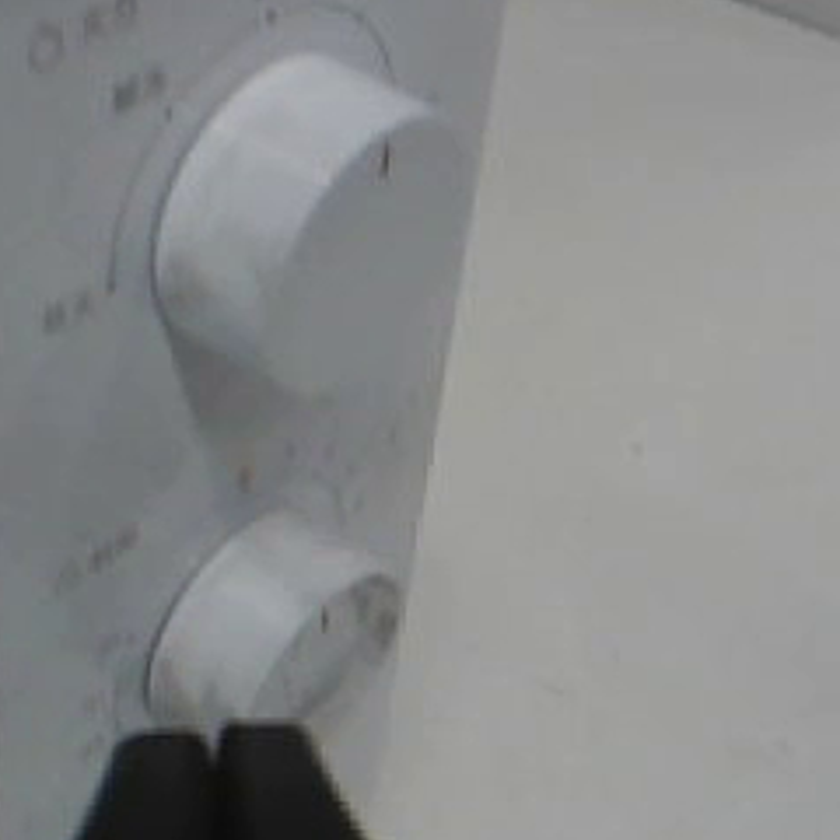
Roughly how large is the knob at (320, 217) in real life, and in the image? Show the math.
Physical size ≈ 4.1 cm
Edge pixels: (246, 365), (386, 86)
Size in the image = √((386 − 246)² + (365 − 86)²) = 312 px
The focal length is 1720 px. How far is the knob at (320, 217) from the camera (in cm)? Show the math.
Depth = focal length × physical size ÷ size in the image = 1720 × 4.1 ÷ 312 = 22.6 cm
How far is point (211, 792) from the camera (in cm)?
10.6
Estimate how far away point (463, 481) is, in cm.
46.6
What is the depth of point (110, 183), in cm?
21.5
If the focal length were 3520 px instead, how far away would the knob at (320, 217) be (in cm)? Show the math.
Depth = focal length × physical size ÷ size in the image = 3520 × 4.1 ÷ 312 = 46.3 cm
